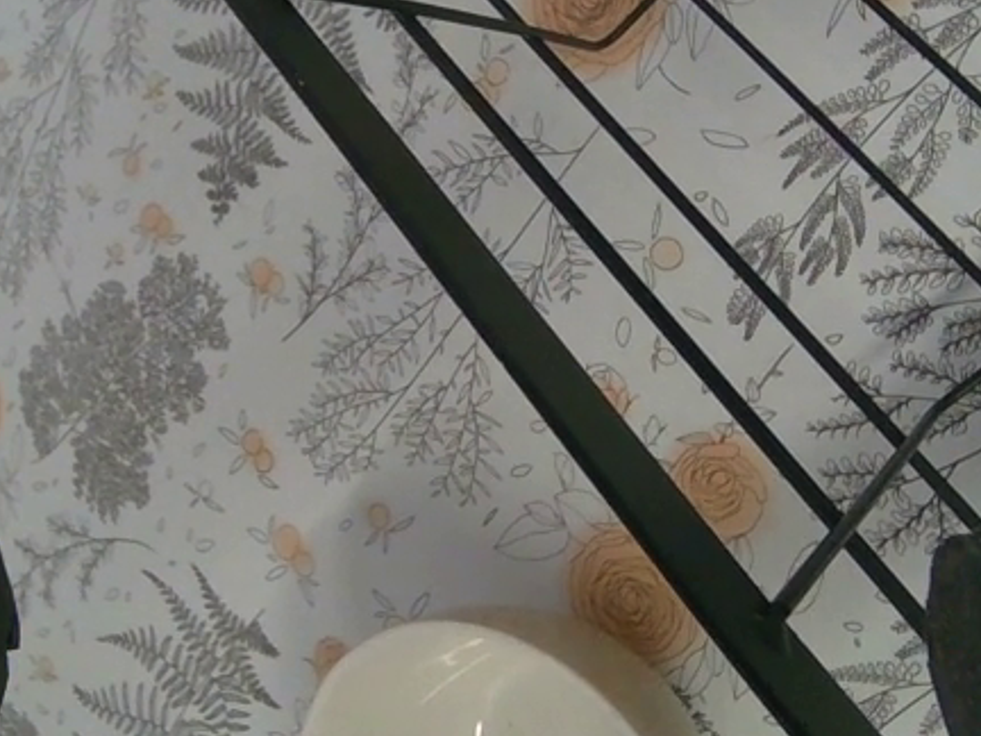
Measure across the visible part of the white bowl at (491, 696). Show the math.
True size ≈ 9.3 cm
Edges: (316, 695), (675, 695)
Apparent size = 675 − 316 = 359 px
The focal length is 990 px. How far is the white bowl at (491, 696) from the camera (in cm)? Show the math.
Distance from the camera = focal length × true size ÷ apparent size = 990 × 9.3 ÷ 359 = 25.6 cm
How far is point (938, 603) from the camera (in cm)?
9.2
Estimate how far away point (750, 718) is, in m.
0.261
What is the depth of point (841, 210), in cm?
24.9
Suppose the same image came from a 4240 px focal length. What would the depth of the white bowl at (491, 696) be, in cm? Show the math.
Distance from the camera = focal length × true size ÷ apparent size = 4240 × 9.3 ÷ 359 = 109.8 cm
